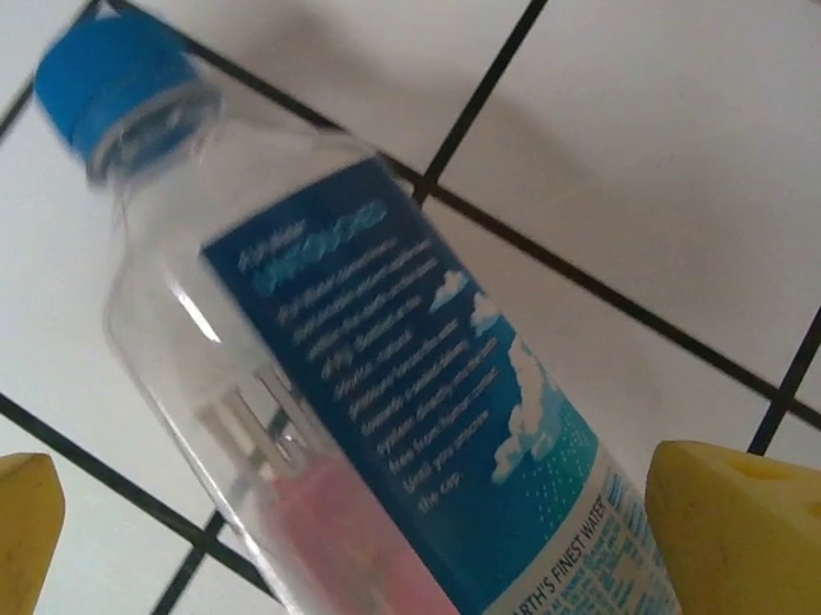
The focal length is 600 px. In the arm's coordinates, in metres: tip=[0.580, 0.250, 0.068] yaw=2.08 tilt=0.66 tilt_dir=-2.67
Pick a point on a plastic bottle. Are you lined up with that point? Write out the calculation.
Plastic bottle: pixel (352, 373)
Spot straight below the gripper: (349, 478)
Gap right in the picture ≈ 0.001 m
Gap up in the picture ≈ 0.016 m
Picture right, in the arm's axes = (cos(yaw), sin(yaw)) = (cos(2.08), sin(2.08)) = (-0.487, 0.873)
Picture up, in the arm's axes = (-sin(yaw), cos(yaw)) = (-0.873, -0.487)
Move = gap right * picture right + gap up * picture up = 0.001 * (-0.487, 0.873) + 0.016 * (-0.873, -0.487) = (-0.014, -0.007) m
New position = tip + move = (0.580, 0.250) + (-0.014, -0.007) = (0.566, 0.243) m
Distance to move = sqrt((-0.014)^2 + (-0.007)^2) = 0.016 m
Lined up (within 0.02 m)? 0.016 < 0.02, so yes
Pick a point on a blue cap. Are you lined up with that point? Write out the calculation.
Blue cap: pixel (117, 76)
Spot straight below the gripper: (349, 478)
Gap right in the picture ≈ -0.044 m
Gap up in the picture ≈ 0.074 m
Picture right, in the arm's axes = (cos(yaw), sin(yaw)) = (cos(2.08), sin(2.08)) = (-0.487, 0.873)
Picture up, in the arm's axes = (-sin(yaw), cos(yaw)) = (-0.873, -0.487)
Move = gap right * picture right + gap up * picture up = -0.044 * (-0.487, 0.873) + 0.074 * (-0.873, -0.487) = (-0.043, -0.074) m
New position = tip + move = (0.580, 0.250) + (-0.043, -0.074) = (0.537, 0.176) m
Distance to move = sqrt((-0.043)^2 + (-0.074)^2) = 0.086 m
Lined up (within 0.02 m)? 0.086 >= 0.02, so no
